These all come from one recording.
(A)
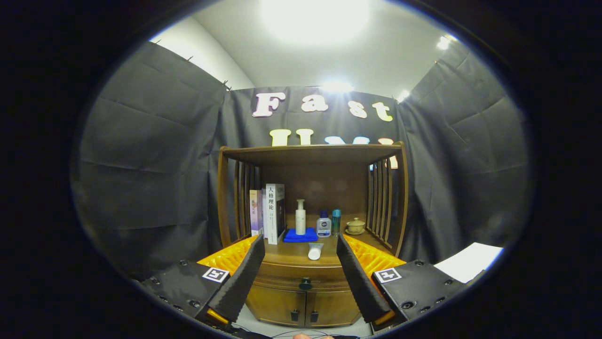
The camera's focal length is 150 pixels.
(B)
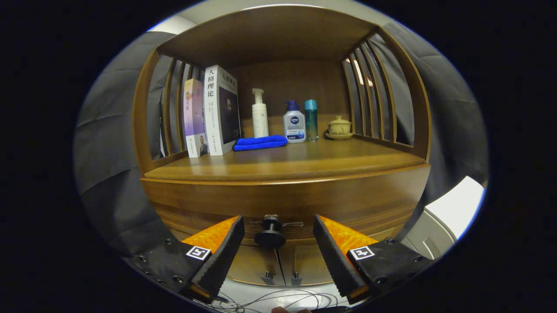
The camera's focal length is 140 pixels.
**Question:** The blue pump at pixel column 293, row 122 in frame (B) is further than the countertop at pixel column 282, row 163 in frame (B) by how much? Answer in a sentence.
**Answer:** Along the optical axis, the blue pump at pixel column 293, row 122 in frame (B) is offset behind the countertop at pixel column 282, row 163 in frame (B) by 161 mm.

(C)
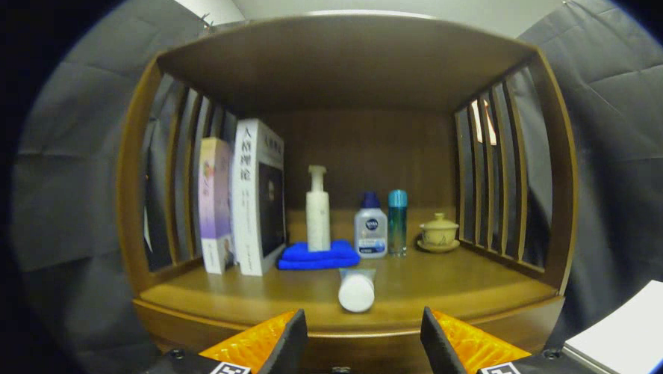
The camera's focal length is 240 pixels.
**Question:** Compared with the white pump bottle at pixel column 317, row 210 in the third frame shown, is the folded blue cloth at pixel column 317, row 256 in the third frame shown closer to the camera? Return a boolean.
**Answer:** true

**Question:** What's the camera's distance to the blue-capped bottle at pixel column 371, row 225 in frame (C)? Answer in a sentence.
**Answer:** The distance between the camera and the blue-capped bottle at pixel column 371, row 225 in frame (C) comes out to 416 mm.

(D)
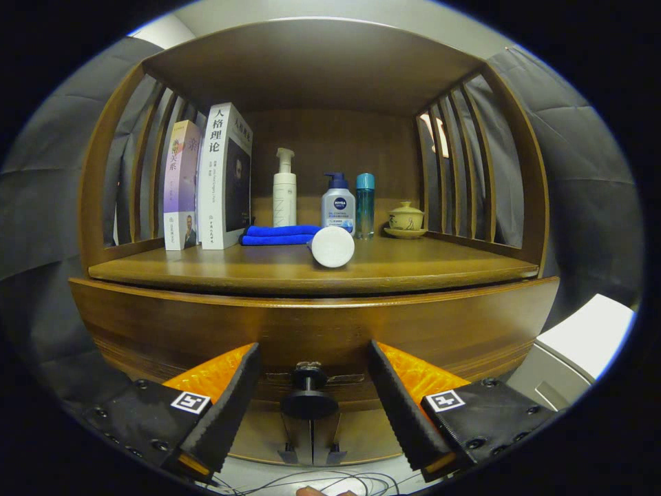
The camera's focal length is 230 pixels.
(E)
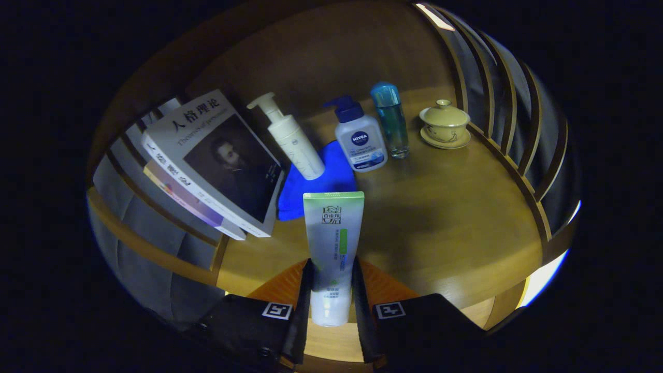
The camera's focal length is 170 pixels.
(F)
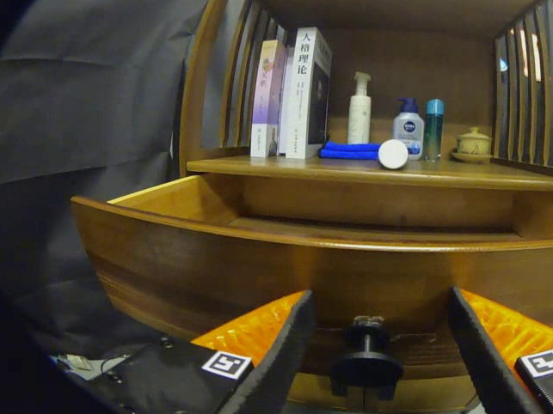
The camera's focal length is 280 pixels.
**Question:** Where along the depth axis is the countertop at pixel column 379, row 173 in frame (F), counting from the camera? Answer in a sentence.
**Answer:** The countertop at pixel column 379, row 173 in frame (F) lies at roughly 285 mm from the camera.

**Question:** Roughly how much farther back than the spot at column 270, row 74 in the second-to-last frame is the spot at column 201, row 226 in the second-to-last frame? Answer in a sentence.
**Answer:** Compared with the spot at column 270, row 74 in the second-to-last frame, the spot at column 201, row 226 in the second-to-last frame is farther from the lens by 35 mm.

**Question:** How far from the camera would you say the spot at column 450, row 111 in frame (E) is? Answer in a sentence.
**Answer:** The distance between the lens and the spot at column 450, row 111 in frame (E) is 181 mm.

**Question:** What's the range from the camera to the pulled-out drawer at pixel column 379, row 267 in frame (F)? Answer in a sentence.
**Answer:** Measured from the camera, the pulled-out drawer at pixel column 379, row 267 in frame (F) is 130 mm away.

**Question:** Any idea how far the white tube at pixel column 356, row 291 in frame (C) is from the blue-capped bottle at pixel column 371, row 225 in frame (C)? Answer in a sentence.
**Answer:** The Euclidean distance from the white tube at pixel column 356, row 291 in frame (C) to the blue-capped bottle at pixel column 371, row 225 in frame (C) measures 213 mm.

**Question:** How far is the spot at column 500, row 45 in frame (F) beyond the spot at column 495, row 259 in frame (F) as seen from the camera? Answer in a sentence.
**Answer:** Compared with the spot at column 495, row 259 in frame (F), the spot at column 500, row 45 in frame (F) is farther from the lens by 274 mm.

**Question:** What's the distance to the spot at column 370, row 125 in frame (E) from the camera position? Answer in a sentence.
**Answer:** The distance between the lens and the spot at column 370, row 125 in frame (E) is 198 mm.

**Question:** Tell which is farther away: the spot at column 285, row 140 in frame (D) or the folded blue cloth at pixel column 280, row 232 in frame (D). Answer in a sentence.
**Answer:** Looking at the spot at column 285, row 140 in frame (D) and the folded blue cloth at pixel column 280, row 232 in frame (D), the one further back is the spot at column 285, row 140 in frame (D).

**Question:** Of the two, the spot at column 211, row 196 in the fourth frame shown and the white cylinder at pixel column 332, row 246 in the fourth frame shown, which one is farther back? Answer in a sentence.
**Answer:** Between the spot at column 211, row 196 in the fourth frame shown and the white cylinder at pixel column 332, row 246 in the fourth frame shown, the greater distance from the camera belongs to the spot at column 211, row 196 in the fourth frame shown.

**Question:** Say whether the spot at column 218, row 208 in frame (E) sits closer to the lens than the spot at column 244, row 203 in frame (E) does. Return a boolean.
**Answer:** true

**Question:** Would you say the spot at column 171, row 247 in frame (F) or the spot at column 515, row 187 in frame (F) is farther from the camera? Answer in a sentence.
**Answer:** Of the spot at column 171, row 247 in frame (F) and the spot at column 515, row 187 in frame (F), the one sitting further away is the spot at column 515, row 187 in frame (F).

